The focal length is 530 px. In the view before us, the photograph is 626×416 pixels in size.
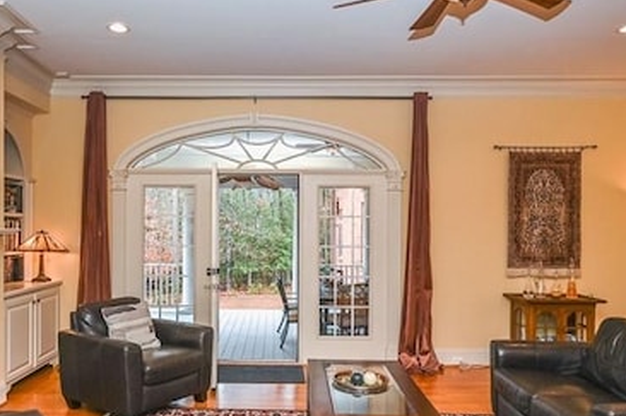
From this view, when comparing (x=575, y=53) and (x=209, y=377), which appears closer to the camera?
(x=209, y=377)

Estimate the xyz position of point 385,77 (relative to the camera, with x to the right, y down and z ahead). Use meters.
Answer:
(0.70, -1.29, 5.59)

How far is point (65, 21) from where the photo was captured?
390 cm

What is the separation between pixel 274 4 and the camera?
375cm

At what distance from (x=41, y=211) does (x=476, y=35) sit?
14.6 feet

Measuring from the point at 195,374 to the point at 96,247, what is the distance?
1936 mm

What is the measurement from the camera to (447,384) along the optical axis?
499cm

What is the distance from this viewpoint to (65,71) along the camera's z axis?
5.06 meters

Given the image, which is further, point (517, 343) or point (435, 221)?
point (435, 221)

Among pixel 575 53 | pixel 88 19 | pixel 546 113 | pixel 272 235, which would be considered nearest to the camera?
pixel 88 19

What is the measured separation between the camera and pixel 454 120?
589 cm

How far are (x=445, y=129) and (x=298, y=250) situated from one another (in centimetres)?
199

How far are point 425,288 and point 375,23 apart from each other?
2.69 metres

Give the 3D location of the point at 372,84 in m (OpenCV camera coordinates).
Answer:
(0.57, -1.25, 5.70)

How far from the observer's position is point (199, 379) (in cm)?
405

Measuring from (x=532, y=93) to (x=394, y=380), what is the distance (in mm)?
3835

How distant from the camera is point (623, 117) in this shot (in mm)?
6026

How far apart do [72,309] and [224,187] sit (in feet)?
12.8

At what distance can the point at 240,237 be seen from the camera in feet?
35.7

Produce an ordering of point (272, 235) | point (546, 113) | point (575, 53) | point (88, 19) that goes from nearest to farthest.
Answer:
point (88, 19)
point (575, 53)
point (546, 113)
point (272, 235)

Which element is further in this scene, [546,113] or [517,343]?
[546,113]

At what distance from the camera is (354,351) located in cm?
568

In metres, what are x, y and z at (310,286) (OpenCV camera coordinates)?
(-0.04, 0.85, 5.66)
